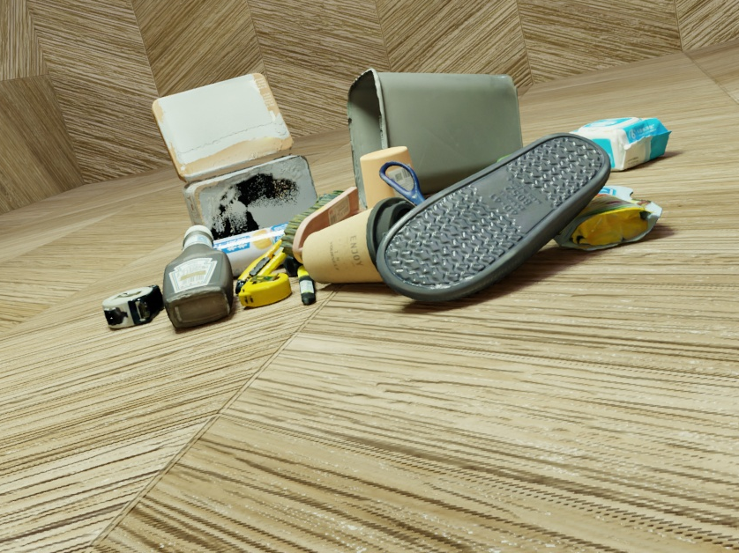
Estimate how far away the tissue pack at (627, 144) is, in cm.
116.8
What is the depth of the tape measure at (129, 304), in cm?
98.0
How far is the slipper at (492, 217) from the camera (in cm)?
80.5
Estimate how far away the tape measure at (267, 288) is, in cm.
92.1
